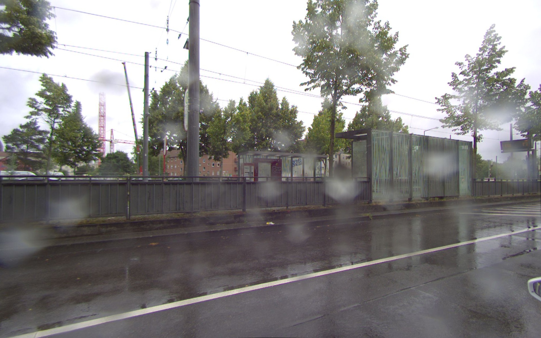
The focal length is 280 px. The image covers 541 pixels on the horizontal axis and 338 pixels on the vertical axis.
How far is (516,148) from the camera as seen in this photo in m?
18.7

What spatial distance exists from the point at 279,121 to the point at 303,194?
2367 centimetres

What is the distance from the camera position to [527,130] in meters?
19.4

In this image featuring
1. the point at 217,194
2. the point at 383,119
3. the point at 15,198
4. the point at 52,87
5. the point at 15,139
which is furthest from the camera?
the point at 15,139

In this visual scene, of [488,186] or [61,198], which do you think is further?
[488,186]

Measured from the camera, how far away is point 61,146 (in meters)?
24.2

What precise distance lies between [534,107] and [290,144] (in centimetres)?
2219

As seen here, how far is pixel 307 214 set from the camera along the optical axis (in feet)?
27.8

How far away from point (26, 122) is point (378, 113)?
301ft

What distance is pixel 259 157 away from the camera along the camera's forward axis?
21.7 m

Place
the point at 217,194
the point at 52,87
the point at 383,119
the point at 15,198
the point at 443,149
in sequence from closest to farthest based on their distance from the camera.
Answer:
the point at 15,198 < the point at 217,194 < the point at 443,149 < the point at 52,87 < the point at 383,119

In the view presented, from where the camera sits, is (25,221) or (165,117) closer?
(25,221)

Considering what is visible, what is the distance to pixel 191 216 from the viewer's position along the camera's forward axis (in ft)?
22.4

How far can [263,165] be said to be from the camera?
2174cm

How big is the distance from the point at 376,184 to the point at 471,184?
23.2 ft

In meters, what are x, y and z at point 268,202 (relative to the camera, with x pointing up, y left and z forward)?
(-0.88, 0.12, 8.06)

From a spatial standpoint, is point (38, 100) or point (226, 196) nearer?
point (226, 196)

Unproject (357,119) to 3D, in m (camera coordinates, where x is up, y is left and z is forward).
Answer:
(7.94, -13.72, 44.62)

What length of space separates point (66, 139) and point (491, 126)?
31370 mm

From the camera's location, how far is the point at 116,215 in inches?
246

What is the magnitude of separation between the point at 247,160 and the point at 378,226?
40.5 feet

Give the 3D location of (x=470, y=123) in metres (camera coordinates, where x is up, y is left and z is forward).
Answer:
(2.60, -11.18, 15.65)

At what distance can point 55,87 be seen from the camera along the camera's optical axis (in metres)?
14.5
